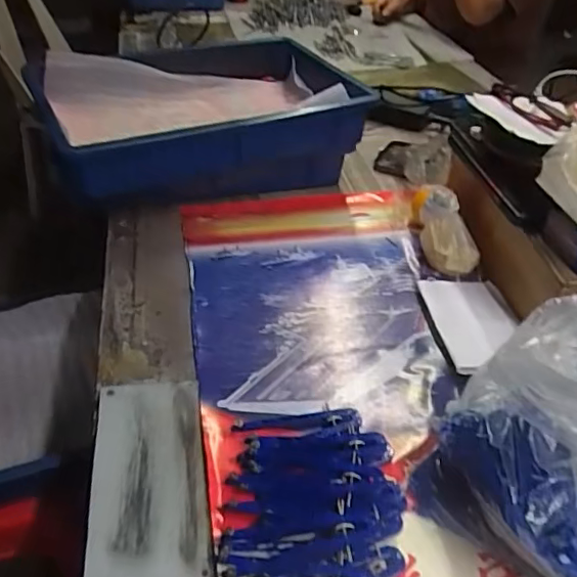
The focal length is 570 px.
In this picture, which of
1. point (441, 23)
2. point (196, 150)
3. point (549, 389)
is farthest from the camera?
point (441, 23)

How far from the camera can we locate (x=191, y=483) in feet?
1.615

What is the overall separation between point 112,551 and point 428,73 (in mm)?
1170

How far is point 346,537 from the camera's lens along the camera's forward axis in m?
0.438

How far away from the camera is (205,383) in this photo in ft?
1.916

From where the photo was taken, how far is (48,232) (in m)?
2.071

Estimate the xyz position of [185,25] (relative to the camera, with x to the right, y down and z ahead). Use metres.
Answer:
(-0.298, -0.764, 1.661)

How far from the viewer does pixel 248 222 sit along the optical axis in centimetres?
81.8

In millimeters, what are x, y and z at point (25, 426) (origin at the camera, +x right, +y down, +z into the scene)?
(-349, 182, 758)

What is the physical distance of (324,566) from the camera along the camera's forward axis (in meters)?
0.434

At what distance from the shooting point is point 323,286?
0.722 metres

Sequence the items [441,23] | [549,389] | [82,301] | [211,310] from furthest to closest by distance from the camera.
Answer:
[441,23], [82,301], [211,310], [549,389]

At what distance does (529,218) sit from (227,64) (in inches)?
22.80

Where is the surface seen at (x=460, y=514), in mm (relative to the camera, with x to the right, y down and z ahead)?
(140, 184, 466)

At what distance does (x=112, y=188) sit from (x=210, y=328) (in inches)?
10.08

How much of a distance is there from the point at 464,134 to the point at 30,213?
1.773 meters

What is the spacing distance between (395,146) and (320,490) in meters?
0.689

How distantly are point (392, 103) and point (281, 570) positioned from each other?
2.920 ft

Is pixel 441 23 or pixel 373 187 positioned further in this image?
pixel 441 23

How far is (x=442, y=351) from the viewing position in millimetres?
639

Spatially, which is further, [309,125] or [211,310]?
[309,125]

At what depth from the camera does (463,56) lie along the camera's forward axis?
1373 millimetres

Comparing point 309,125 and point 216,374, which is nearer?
point 216,374
